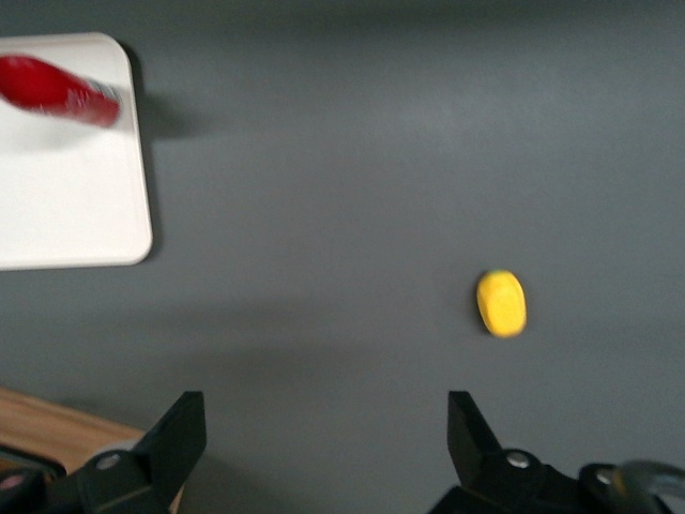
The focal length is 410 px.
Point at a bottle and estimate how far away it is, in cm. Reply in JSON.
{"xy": [57, 90], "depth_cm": 38.4}
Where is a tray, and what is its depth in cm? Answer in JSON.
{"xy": [67, 205], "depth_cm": 50.9}
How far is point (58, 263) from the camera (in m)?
0.523
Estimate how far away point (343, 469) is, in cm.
57.5
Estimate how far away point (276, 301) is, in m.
0.531
